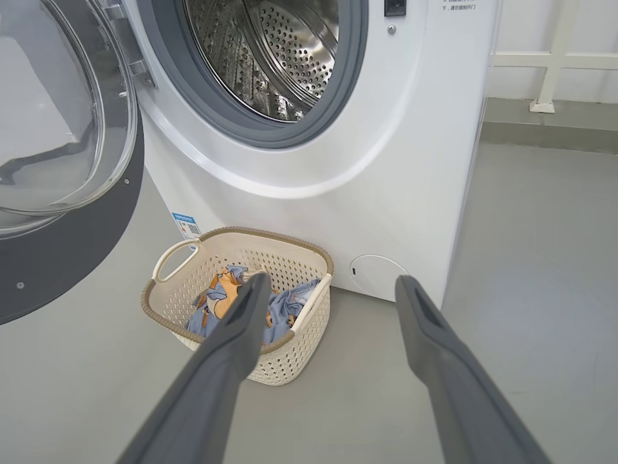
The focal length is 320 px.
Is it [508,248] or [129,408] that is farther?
[508,248]

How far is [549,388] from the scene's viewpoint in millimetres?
422

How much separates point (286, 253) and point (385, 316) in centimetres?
20.6

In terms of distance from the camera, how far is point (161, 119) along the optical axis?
0.535m

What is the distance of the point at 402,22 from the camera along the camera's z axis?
0.301m

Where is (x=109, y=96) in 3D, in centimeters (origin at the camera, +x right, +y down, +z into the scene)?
(-27.8, -18.9, 45.3)

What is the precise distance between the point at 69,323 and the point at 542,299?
0.898 m

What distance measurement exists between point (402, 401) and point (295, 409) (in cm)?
15.2

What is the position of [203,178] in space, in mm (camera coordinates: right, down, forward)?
(-182, -93, 566)

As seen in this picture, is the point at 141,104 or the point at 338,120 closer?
the point at 338,120

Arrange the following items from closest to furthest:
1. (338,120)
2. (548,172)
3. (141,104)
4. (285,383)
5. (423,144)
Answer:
(423,144)
(338,120)
(285,383)
(141,104)
(548,172)

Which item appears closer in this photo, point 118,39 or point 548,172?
point 118,39

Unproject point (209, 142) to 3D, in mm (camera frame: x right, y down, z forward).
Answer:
(-161, -144, 528)

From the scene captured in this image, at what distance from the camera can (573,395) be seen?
0.409 meters

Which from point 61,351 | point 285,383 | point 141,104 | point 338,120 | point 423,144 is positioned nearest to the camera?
point 423,144

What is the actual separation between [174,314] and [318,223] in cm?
28.7

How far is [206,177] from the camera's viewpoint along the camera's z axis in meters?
0.562

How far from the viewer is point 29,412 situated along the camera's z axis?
52.2cm

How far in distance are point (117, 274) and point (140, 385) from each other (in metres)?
0.321

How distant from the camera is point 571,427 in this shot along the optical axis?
38.2 centimetres

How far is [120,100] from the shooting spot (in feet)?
1.520

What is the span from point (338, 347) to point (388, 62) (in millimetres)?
416

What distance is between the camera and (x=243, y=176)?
541 millimetres
